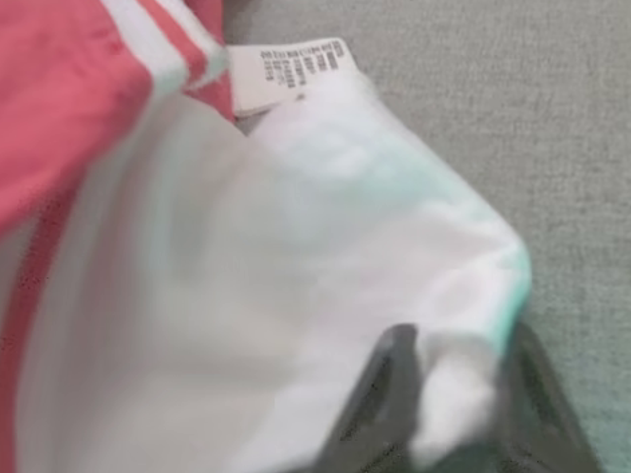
Q1. Range to point [358, 452] in centimetres? Format: JSON
A1. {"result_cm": 7.5}

Q2. What's the depth of point [602, 438] in this frame in centimetres? Format: JSON
A2. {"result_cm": 8.8}

Q3. How far does point [385, 362] lie from the point of view of this shot in centimetres? Format: JSON
A3. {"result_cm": 8.9}

Q4. how far between point [358, 452] and point [174, 75]
Report lengths in centimetres. Format: JSON
A4. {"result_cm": 6.1}

